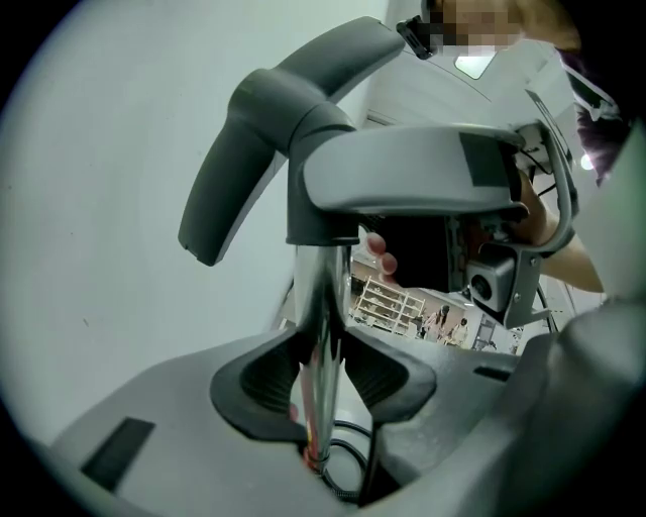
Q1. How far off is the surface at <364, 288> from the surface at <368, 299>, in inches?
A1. approx. 19.2in

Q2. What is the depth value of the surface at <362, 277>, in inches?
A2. approx. 237.5in

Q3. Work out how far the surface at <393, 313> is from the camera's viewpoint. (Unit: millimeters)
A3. approx. 5759mm

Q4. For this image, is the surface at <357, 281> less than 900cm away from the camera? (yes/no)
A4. yes

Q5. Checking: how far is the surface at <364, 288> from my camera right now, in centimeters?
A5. approx. 592.9cm

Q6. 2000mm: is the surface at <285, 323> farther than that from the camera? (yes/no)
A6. no

